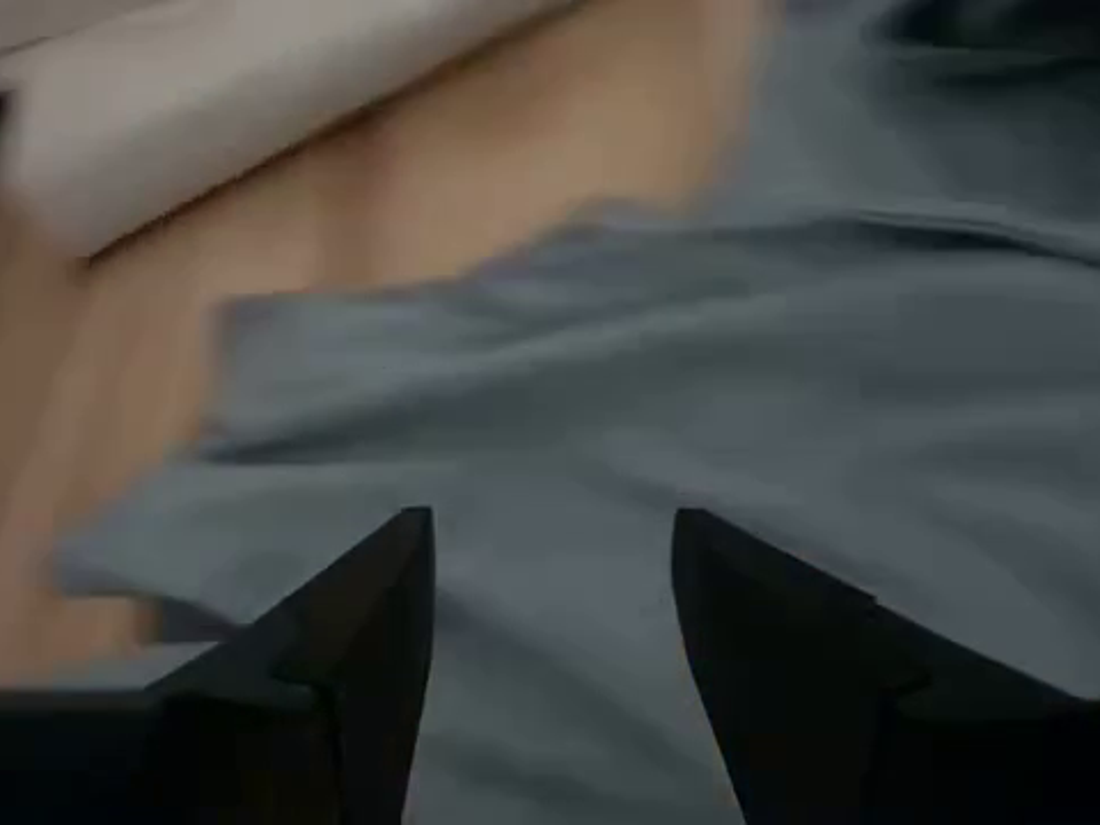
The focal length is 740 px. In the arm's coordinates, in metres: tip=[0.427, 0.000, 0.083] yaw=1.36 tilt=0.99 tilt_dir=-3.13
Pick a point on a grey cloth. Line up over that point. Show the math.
Grey cloth: at (888, 358)
Going straight down, the gripper lands at: (652, 684)
Offset right in the image ≈ 0.071 m
Offset up in the image ≈ 0.075 m
Image right, in the arm's axes = (cos(yaw), sin(yaw)) = (cos(1.36), sin(1.36)) = (0.209, 0.978)
Image up, in the arm's axes = (-sin(yaw), cos(yaw)) = (-0.978, 0.209)
Move = offset right * image right + offset up * image up = 0.071 * (0.209, 0.978) + 0.075 * (-0.978, 0.209) = (-0.059, 0.085) m
New position = tip + move = (0.427, 0.000) + (-0.059, 0.085) = (0.368, 0.085) m
Distance to move = sqrt((-0.059)^2 + 0.085^2) = 0.103 m
Lined up to begin with (within 0.02 m)? 0.103 >= 0.02, so no
